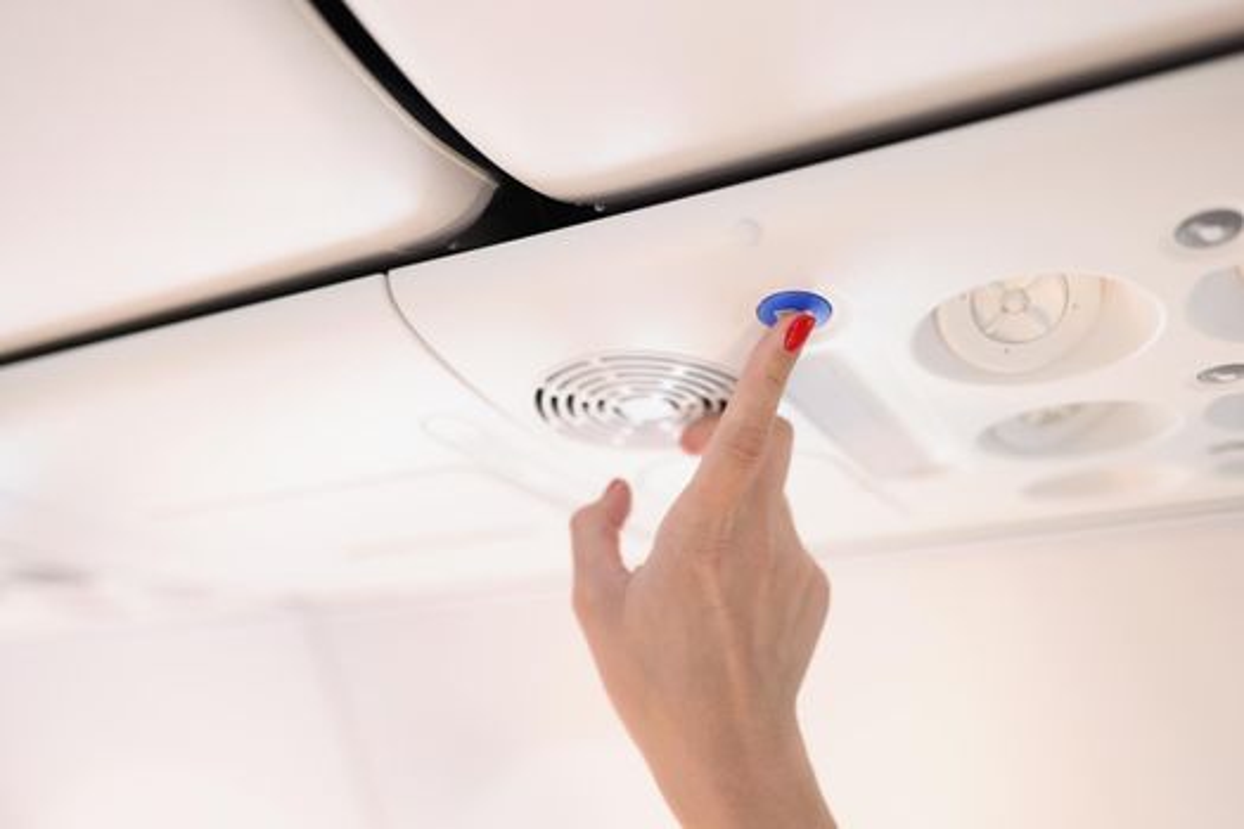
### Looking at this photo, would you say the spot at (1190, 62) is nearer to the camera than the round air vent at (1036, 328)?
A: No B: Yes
B

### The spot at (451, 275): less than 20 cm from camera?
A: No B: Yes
A

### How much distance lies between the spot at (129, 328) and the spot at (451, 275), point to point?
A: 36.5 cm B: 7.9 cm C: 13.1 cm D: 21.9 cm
C

